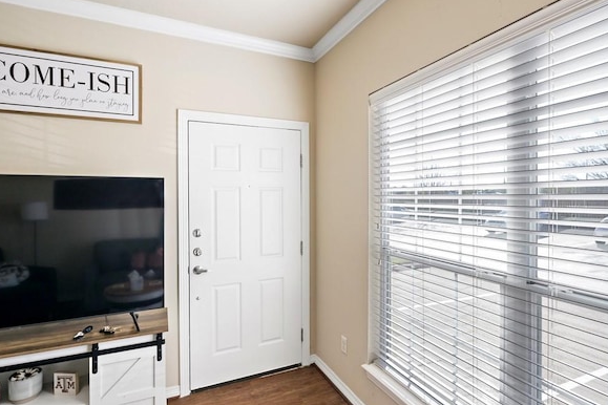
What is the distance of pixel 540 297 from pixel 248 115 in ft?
7.21

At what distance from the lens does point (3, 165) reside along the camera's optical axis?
1993 millimetres

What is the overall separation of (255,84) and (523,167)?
205 cm

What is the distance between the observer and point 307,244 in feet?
9.15

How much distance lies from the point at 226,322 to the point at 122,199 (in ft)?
3.98

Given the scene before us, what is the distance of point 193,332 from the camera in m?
2.41

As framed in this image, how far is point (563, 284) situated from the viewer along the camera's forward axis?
3.48ft

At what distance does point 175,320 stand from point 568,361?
7.44ft

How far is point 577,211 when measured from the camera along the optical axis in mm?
1027

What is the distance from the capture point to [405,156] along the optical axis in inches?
68.9

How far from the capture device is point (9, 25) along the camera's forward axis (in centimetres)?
201

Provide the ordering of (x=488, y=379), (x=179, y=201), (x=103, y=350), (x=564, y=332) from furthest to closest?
(x=179, y=201), (x=103, y=350), (x=488, y=379), (x=564, y=332)

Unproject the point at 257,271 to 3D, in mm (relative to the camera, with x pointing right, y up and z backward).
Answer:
(-376, -561, -2626)

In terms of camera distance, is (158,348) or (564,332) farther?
(158,348)

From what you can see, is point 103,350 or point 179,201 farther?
point 179,201

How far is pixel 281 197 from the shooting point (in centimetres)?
271

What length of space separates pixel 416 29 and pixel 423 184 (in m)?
0.80

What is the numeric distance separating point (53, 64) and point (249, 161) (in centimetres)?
138

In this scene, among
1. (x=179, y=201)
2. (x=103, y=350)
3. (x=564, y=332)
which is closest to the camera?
(x=564, y=332)

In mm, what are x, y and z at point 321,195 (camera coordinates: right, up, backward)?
(152, 58, -2711)

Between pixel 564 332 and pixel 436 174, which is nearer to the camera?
pixel 564 332

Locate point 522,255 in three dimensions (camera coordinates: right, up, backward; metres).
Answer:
(0.81, -0.20, -1.18)

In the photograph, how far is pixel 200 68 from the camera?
96.5 inches
